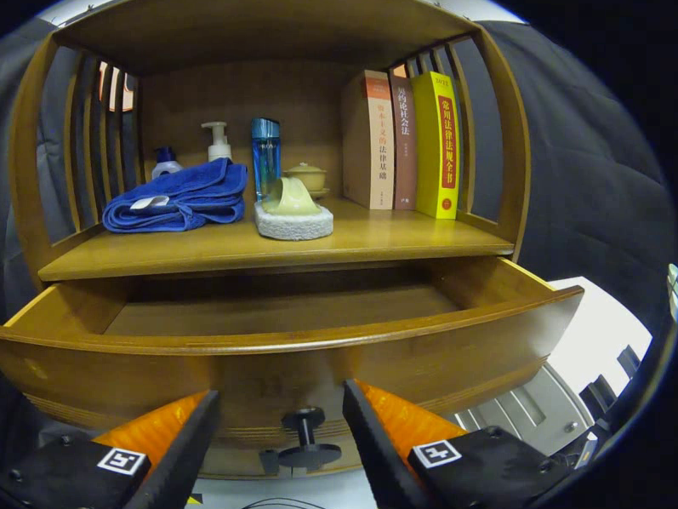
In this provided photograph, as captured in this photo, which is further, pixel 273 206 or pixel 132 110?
pixel 132 110

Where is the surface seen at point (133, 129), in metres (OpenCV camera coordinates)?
(-0.382, -0.307, 0.390)

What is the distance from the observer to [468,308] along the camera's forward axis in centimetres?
37.3

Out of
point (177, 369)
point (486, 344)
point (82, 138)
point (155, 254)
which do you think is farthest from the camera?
point (82, 138)

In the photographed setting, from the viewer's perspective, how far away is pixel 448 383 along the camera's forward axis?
6.58 inches

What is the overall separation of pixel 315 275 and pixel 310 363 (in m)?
0.346

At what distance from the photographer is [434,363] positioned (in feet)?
0.504

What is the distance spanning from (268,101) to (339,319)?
50.1 cm

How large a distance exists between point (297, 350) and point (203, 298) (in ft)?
1.005

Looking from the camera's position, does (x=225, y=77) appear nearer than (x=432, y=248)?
No

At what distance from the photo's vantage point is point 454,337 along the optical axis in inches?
5.94

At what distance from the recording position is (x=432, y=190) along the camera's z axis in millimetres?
411

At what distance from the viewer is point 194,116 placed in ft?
1.485

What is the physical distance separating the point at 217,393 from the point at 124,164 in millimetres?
499

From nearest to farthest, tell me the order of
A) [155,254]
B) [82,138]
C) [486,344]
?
1. [486,344]
2. [155,254]
3. [82,138]

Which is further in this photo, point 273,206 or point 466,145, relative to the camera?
point 466,145

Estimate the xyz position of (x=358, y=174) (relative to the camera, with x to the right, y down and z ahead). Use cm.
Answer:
(4.1, -16.6, 48.8)

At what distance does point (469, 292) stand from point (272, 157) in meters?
0.421

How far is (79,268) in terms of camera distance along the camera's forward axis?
183 millimetres

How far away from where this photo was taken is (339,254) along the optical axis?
9.75 inches

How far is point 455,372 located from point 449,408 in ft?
0.161

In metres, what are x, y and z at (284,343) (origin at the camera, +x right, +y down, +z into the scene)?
(-0.024, 0.048, 0.122)

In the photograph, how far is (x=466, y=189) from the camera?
0.386 meters
